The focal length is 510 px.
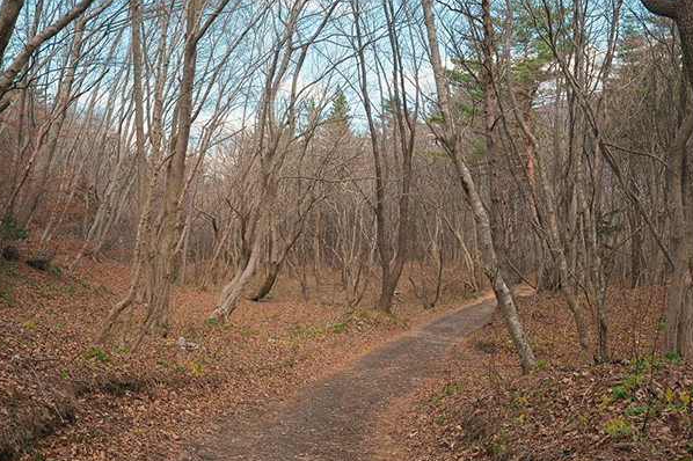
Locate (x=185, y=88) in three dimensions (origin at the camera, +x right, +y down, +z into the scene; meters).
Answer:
(-3.51, -3.10, 11.05)

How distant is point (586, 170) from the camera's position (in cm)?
1264

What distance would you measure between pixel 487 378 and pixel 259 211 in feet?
30.0

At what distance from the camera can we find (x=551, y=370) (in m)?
7.09

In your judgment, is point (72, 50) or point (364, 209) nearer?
point (72, 50)

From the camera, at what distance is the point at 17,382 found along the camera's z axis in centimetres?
518

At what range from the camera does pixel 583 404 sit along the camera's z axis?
17.0ft

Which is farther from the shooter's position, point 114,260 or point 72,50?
point 114,260

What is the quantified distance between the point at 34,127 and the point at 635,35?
17.6 metres

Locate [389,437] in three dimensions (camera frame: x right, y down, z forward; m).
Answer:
(0.61, 2.93, 7.13)

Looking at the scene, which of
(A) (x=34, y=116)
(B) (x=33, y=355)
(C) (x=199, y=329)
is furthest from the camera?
(A) (x=34, y=116)

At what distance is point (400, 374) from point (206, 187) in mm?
25666

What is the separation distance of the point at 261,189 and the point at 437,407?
350 inches

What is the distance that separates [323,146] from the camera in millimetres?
28188

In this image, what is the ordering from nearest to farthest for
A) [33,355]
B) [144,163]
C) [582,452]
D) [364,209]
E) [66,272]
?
[582,452], [33,355], [144,163], [66,272], [364,209]

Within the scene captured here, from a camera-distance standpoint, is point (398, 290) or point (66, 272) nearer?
point (66, 272)

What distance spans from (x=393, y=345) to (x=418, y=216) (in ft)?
64.5

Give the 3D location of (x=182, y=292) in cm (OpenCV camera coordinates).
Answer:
(-803, 304, 2451)

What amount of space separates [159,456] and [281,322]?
10.3m

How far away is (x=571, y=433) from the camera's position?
15.3 feet

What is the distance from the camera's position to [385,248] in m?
18.1

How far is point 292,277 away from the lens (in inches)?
1390

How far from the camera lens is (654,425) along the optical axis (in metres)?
4.23
